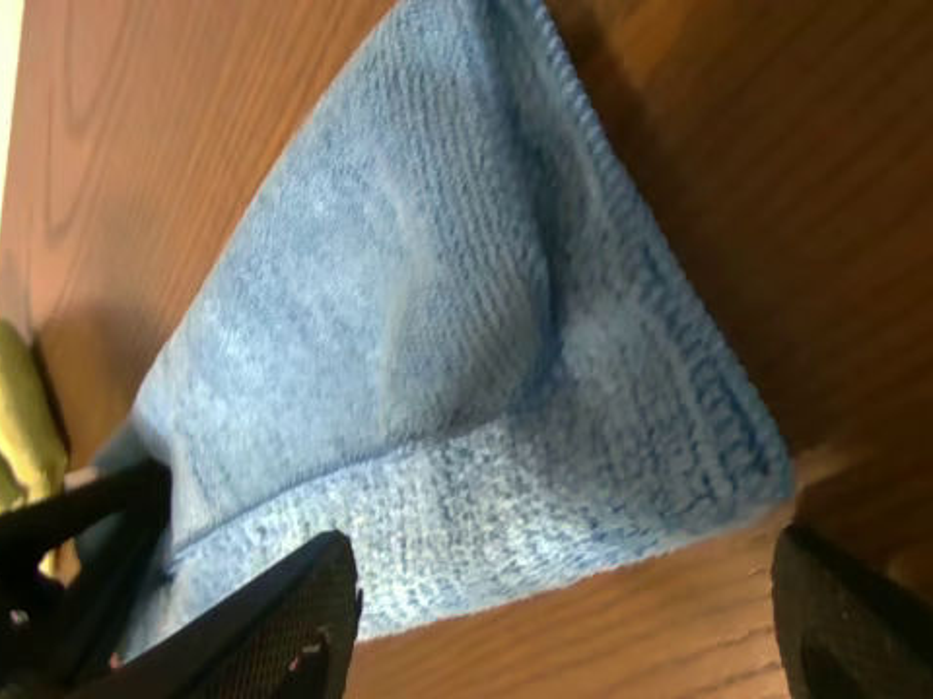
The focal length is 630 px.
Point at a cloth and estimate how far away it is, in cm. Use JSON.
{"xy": [448, 385], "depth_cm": 11.9}
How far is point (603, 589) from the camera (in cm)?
11.9
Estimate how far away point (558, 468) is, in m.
0.11
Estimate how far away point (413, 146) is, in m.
0.11
